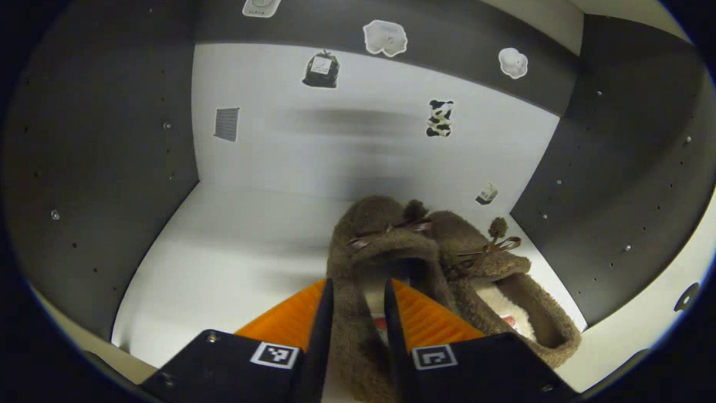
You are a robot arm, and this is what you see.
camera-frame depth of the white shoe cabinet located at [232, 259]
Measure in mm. I'd say 203 millimeters.
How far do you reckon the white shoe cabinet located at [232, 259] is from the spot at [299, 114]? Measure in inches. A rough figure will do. About 7 inches apart.
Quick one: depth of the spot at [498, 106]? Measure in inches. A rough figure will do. 9 inches.
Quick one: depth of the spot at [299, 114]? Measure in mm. About 229 millimeters from the camera.
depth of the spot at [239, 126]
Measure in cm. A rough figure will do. It's 23 centimeters away.
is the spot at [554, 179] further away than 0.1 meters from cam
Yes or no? yes
